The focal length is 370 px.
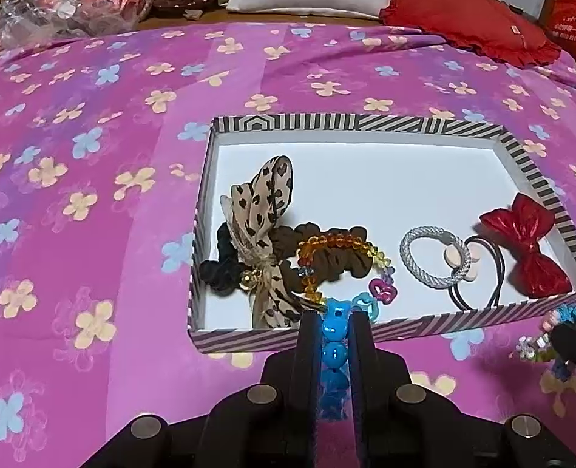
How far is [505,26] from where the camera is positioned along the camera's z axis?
61.4cm

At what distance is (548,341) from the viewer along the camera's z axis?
158 mm

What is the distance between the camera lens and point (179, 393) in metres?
0.221

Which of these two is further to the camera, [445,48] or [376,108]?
[445,48]

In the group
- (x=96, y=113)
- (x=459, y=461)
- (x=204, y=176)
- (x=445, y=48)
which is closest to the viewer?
(x=459, y=461)

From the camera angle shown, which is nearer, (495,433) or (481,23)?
(495,433)

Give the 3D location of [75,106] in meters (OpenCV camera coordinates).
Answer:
(-0.306, -0.178, 0.448)

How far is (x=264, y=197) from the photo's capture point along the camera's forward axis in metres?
0.261

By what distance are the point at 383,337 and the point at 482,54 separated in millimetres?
668

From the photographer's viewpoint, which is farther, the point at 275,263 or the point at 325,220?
the point at 325,220

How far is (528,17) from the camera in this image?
3.311ft

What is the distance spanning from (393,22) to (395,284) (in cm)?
72.4

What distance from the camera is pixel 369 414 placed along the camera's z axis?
0.071 m

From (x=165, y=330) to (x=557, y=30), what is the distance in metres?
1.463

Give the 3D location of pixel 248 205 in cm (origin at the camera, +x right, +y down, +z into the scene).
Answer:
(-2.8, -2.0, 26.6)

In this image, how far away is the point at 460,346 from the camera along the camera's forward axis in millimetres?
243

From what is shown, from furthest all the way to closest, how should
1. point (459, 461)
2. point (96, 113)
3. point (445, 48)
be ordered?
point (445, 48)
point (96, 113)
point (459, 461)

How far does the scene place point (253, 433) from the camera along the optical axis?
6.8 cm

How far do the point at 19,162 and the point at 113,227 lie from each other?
207 mm

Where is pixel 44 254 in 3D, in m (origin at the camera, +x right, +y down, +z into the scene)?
(-0.224, 0.018, 0.288)

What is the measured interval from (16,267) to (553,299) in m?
0.454

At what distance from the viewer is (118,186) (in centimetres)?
34.4

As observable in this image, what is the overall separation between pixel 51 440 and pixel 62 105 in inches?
17.62
